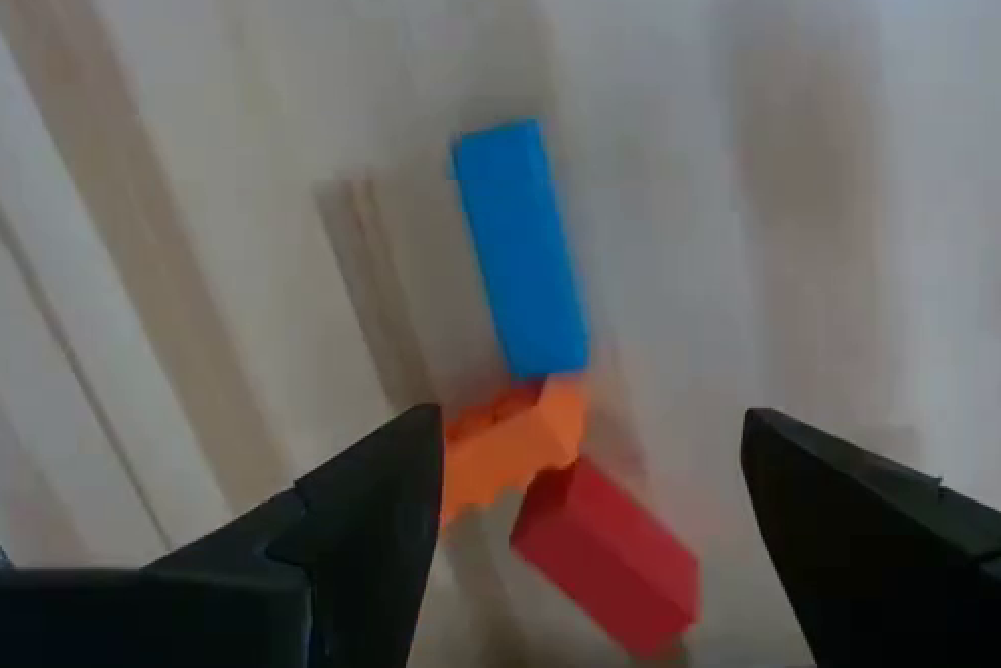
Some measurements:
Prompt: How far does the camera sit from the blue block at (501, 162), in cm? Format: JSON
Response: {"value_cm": 17.8}

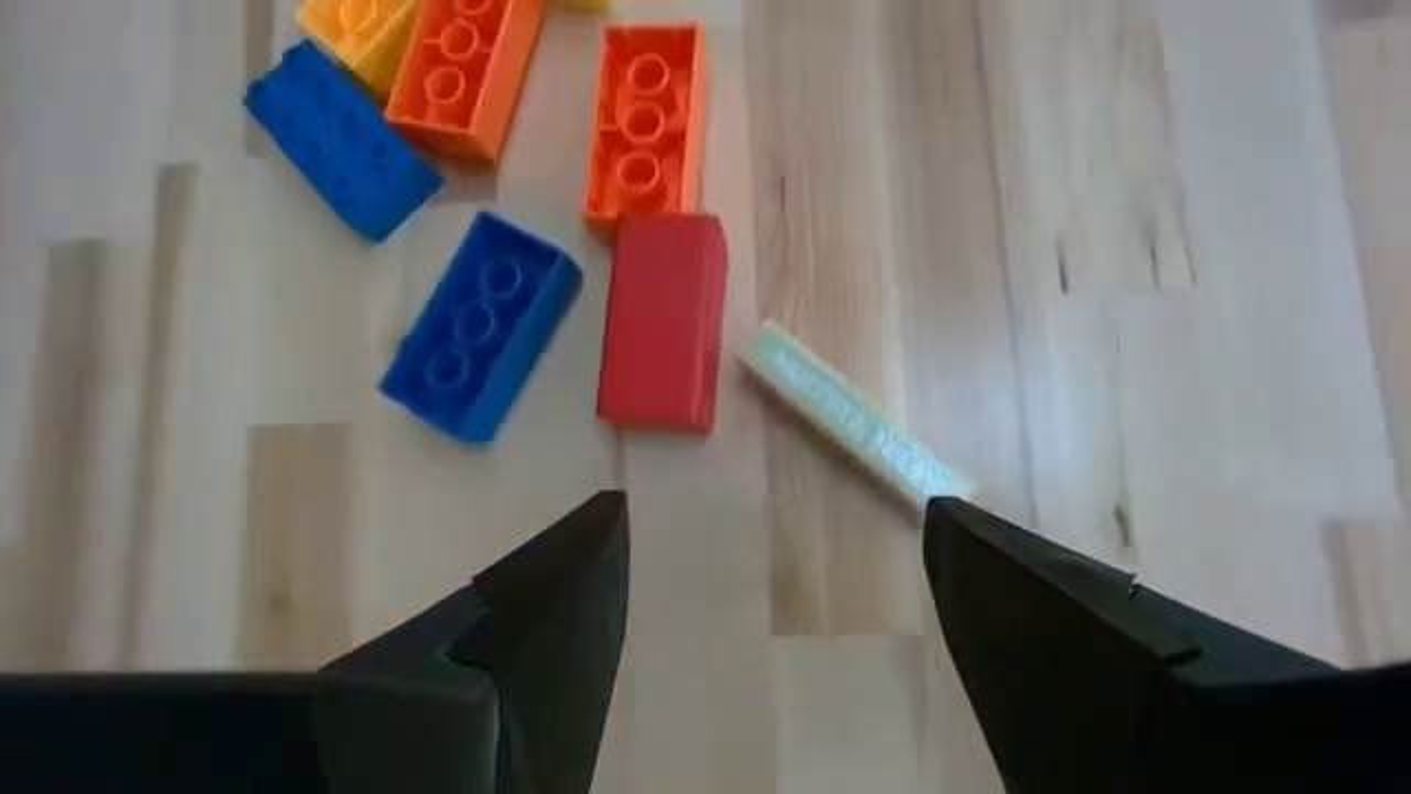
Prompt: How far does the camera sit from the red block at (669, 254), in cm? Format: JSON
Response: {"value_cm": 20.2}

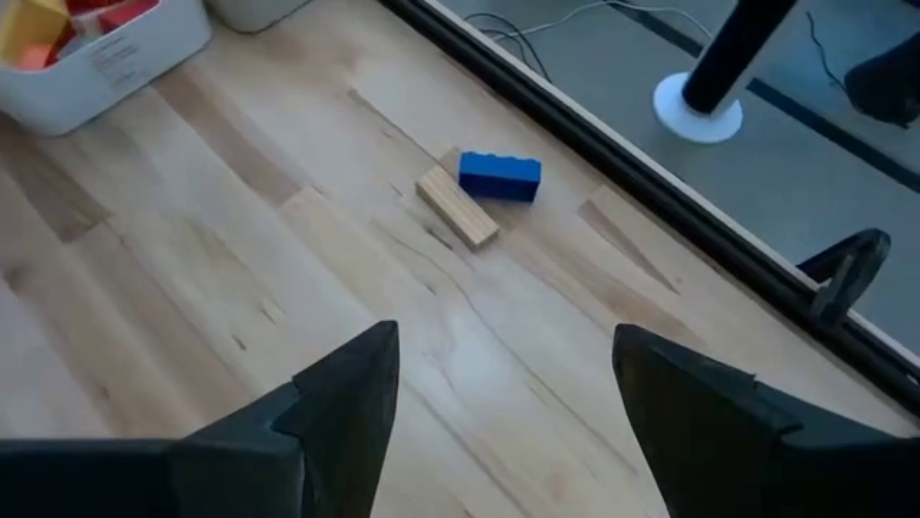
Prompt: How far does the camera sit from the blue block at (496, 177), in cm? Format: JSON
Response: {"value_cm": 36.4}

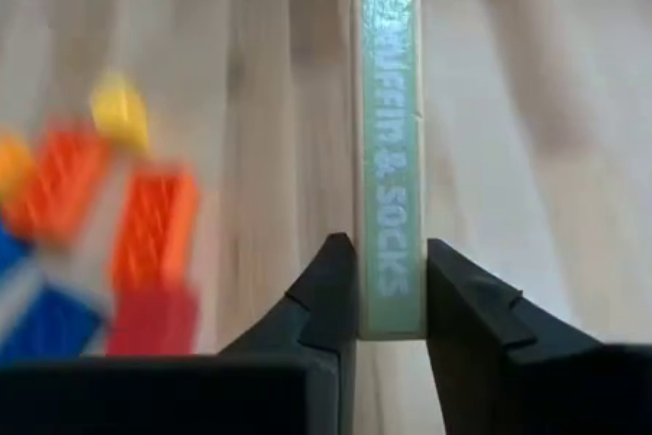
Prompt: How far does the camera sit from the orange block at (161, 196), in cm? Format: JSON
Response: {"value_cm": 25.0}

